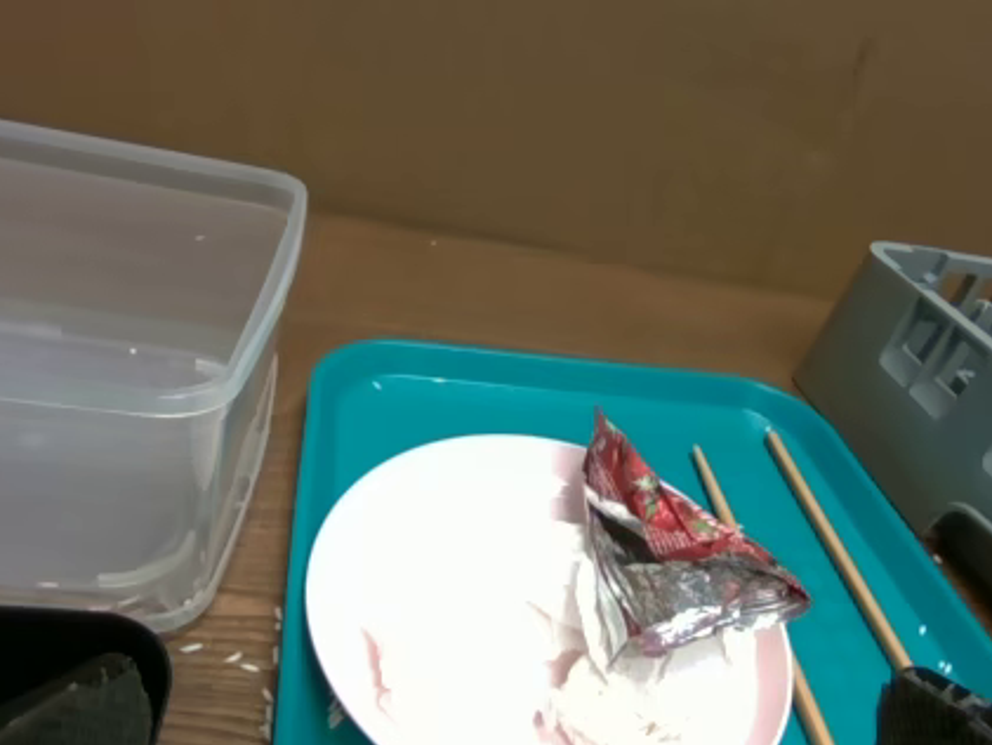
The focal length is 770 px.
is the gripper right of the tray at 401,392
(Y/N)
=> Y
quick check: the plate at 444,543 left or right of the tool tip
=> The side of the gripper that the plate at 444,543 is on is the left.
How far to go forward till I'm level with the tray at 401,392? A rough figure will do.
=> The axial distance from the jaws to the tray at 401,392 is 12 inches.
How much approach distance remains between the fingertips and the plate at 444,543? A rough figure will do.
=> The plate at 444,543 lies ahead of the gripper tips, along the gripper axis, by 8 inches.
